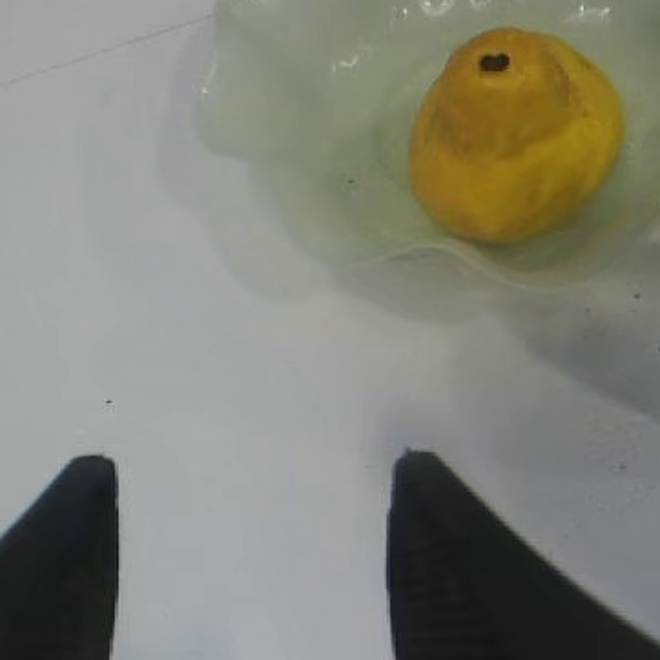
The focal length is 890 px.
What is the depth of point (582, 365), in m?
0.310
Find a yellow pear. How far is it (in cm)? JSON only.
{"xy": [518, 135], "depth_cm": 28.8}
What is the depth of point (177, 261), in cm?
37.2
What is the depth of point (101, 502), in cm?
10.5
